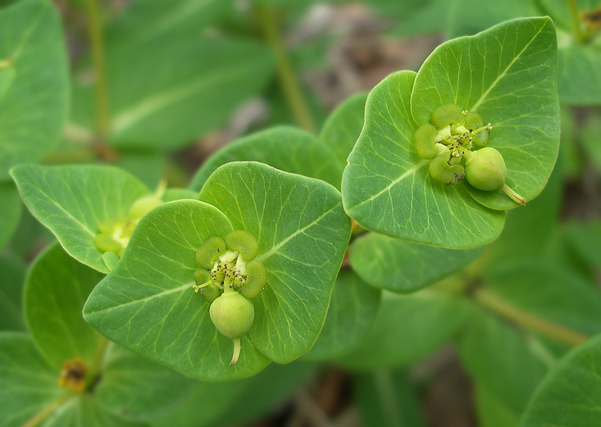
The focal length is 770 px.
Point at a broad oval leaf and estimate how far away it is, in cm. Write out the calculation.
Pixel: (284, 249)
Endpoints: (266, 165), (307, 349)
Apparent size = √((307 - 266)² + (349 - 165)²) = 189 px
Real size ≈ 1.4 cm
Depth = focal length × real size / apparent size = 770 × 1.4 / 189 = 5.7 cm
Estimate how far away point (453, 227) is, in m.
0.058
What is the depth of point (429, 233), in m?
0.056
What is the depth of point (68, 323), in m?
0.074
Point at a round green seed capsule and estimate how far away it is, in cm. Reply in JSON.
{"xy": [232, 315], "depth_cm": 5.5}
